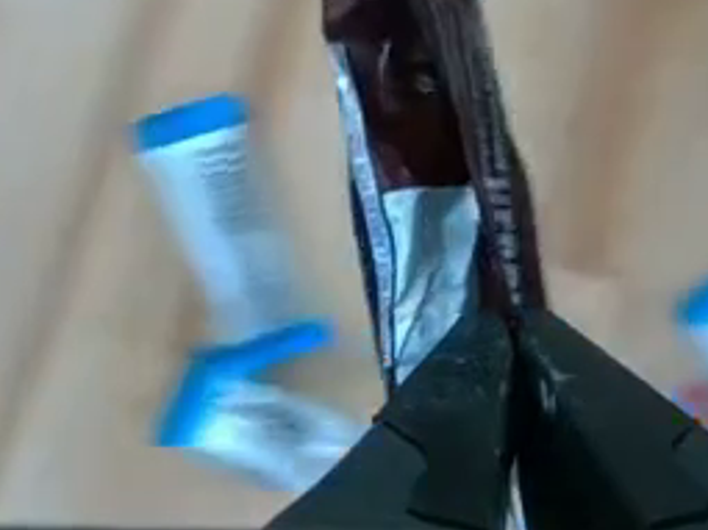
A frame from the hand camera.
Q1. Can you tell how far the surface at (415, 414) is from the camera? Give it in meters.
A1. The depth is 0.077 m.

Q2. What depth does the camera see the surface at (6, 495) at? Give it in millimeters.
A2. It's 288 mm away.

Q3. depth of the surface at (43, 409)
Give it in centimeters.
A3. Maybe 29.2 cm.

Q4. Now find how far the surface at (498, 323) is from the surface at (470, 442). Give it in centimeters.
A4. approx 2.9 cm

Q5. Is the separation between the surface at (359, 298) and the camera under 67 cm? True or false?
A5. True.

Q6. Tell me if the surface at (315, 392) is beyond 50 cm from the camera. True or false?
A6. False.

